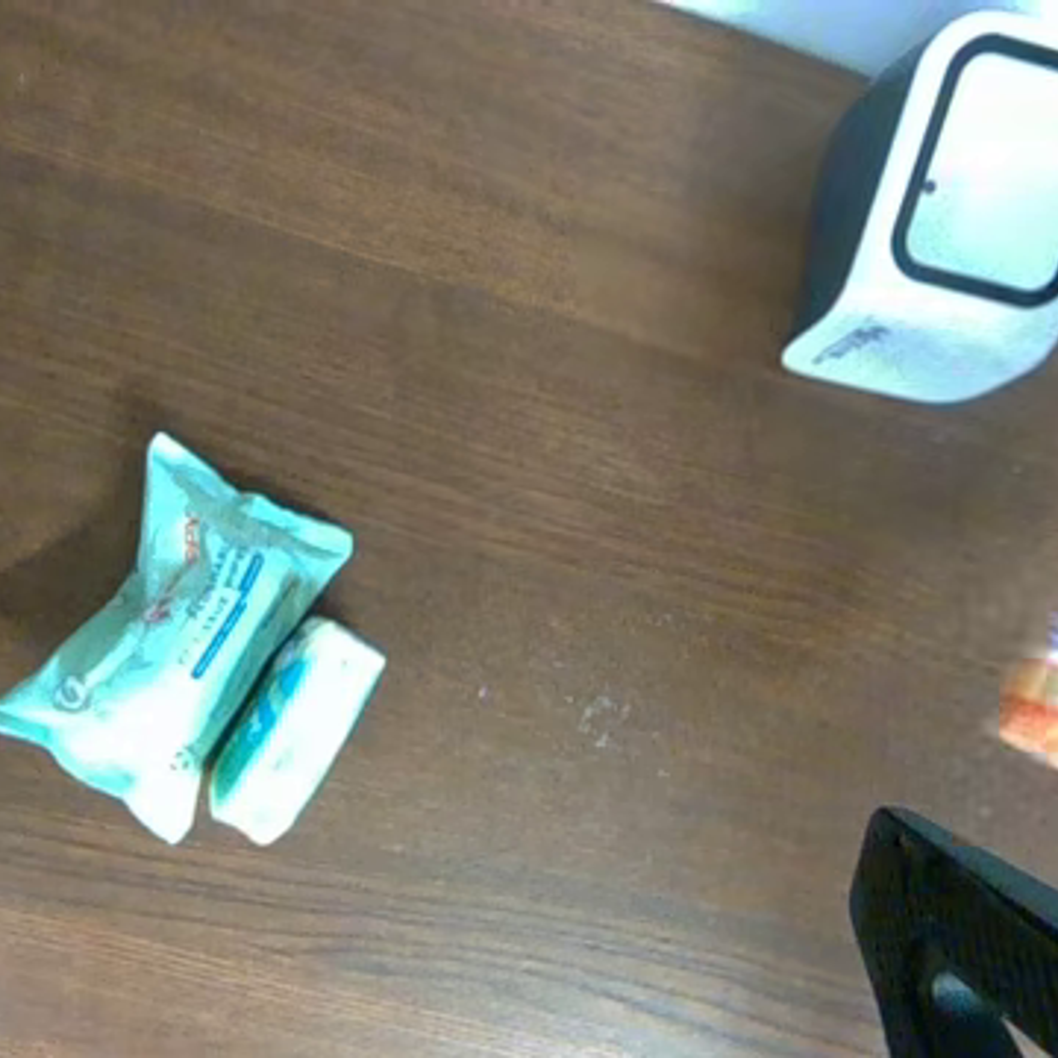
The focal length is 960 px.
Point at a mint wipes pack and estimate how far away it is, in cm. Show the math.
Pixel: (130, 703)
Endpoints: (82, 779), (255, 495)
Apparent span = sqrt((255 - 82)**2 + (779 - 495)**2) = 333 px
True span ~ 11.6 cm
Depth = focal length * true span / apparent span = 960 * 11.6 / 333 = 33.4 cm
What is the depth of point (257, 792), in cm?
32.7
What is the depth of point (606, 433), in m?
0.395
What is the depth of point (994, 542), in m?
0.417
